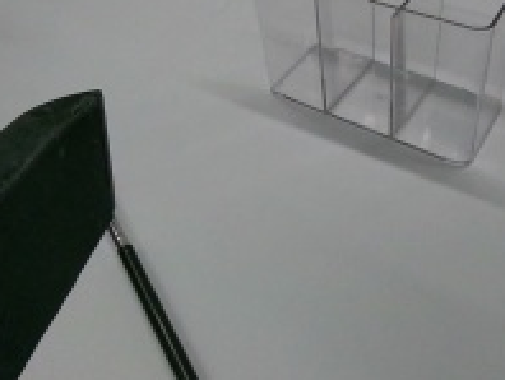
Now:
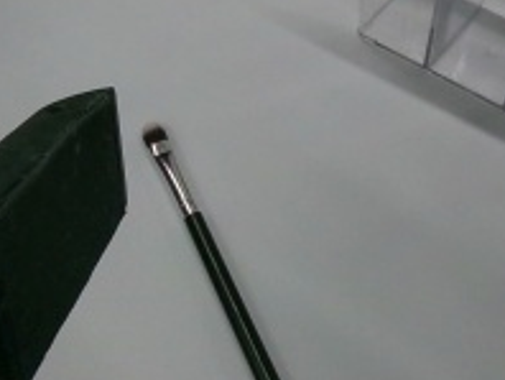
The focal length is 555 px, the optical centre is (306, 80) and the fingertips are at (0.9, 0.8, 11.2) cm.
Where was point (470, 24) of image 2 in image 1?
[365, 74]
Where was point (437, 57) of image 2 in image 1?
[335, 103]
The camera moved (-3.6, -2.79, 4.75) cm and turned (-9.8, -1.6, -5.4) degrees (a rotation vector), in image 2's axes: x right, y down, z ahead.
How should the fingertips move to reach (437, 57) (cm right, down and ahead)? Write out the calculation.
In image 1: (335, 103)
Lens distortion: small
With the camera's turn undone = (335, 103) rotated by (9.8, 1.6, 5.4) degrees = (353, 11)
Shift in x = 353 − 437 = -84 px
Pixels from centre = 353 − 306 = 47 px
Depth = (focal length × move right − pixels from centre × move ahead) ÷ shift = (555 × (-3.6) − 47 × 4.75) ÷ (-84) = (-1998 − 223.25) ÷ (-84) = -2221.25 ÷ (-84) = 26.4 cm
Right of the camera = (x − centre x) × depth ÷ focal length = (437 − 306) × 26.4 ÷ 555 = 6.2 cm
Down from the camera = (y − centre y) × depth ÷ focal length = (57 − 80) × 26.4 ÷ 555 = -1.1 cm
From the fingertips = (right, down, depth) − fingertips = (6.2, -1.1, 26.4) − (0.9, 0.8, 11.2) = (5.3, -1.9, 15.2) cm
Between the fingers? no
